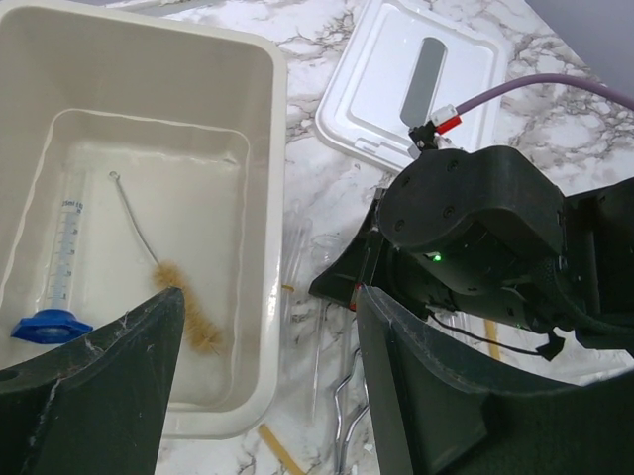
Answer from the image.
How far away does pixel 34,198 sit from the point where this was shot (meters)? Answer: 0.344 meters
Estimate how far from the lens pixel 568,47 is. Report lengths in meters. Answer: 0.692 meters
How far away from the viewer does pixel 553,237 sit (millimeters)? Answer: 204 millimeters
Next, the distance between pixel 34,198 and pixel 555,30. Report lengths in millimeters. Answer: 788 millimeters
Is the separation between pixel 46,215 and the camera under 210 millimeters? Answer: nope
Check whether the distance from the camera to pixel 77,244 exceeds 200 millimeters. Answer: yep
